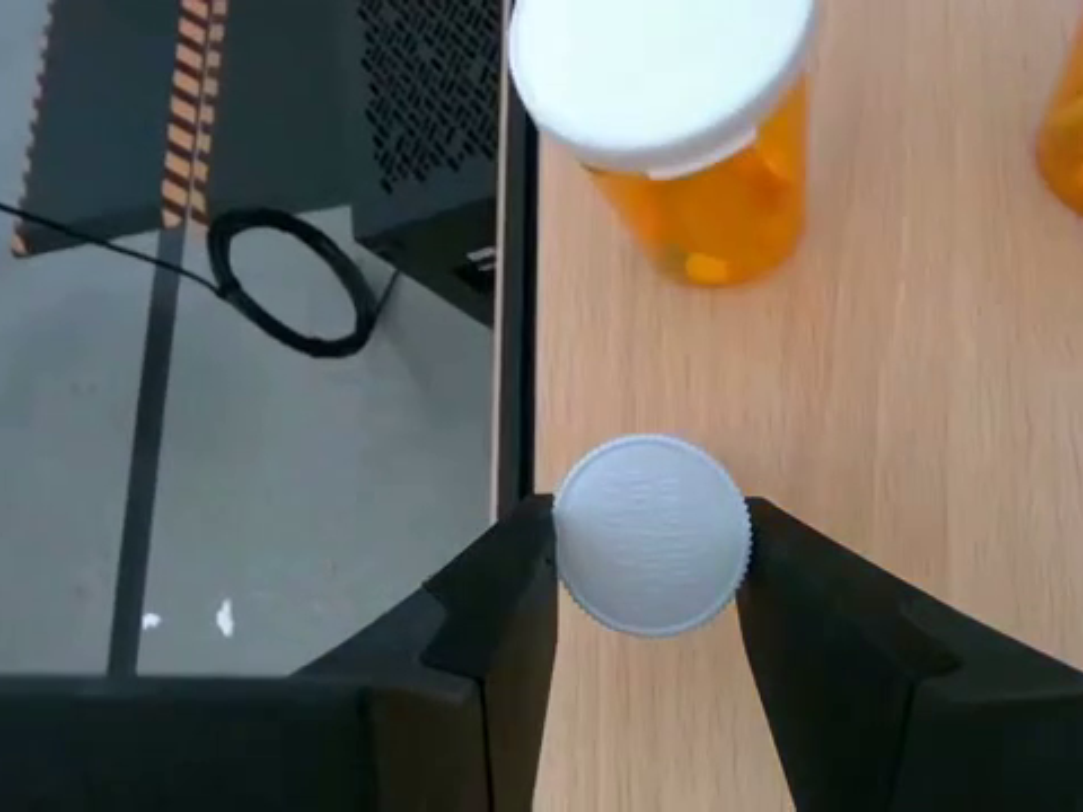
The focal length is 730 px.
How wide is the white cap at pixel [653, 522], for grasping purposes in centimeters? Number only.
2.4
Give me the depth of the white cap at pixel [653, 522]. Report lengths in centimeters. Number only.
9.3
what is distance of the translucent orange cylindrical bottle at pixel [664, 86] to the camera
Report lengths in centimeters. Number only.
10.0
